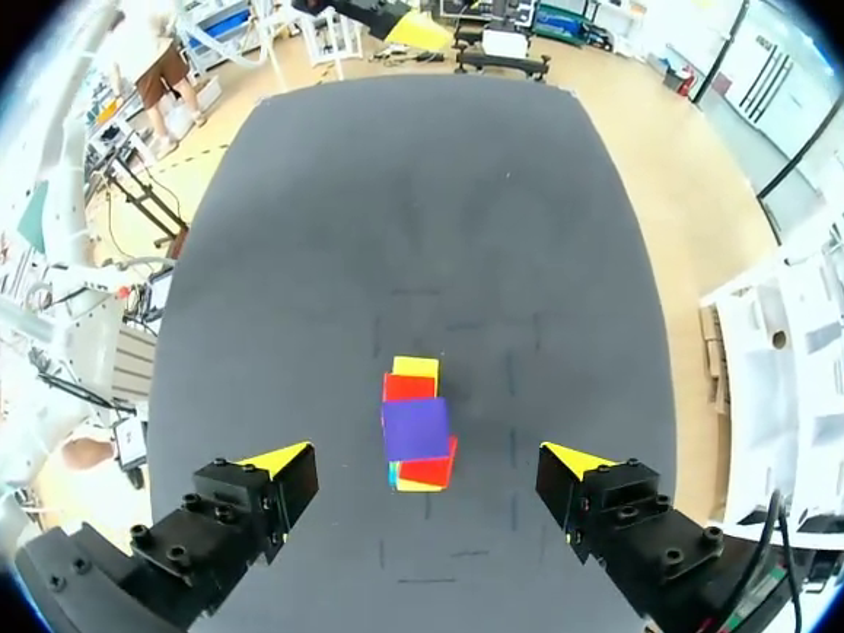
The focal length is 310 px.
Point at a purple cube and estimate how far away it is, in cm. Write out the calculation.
Pixel: (414, 423)
Opposite edges: (383, 432), (448, 426)
Size in the image = sqrt((448 - 383)^2 + (432 - 426)^2) = 65 px
Physical size ≈ 3.5 cm
Distance = focal length * physical size / size in the image = 310 * 3.5 / 65 = 16.7 cm
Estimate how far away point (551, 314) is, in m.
0.316
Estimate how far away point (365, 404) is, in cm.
28.8
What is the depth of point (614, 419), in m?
0.286
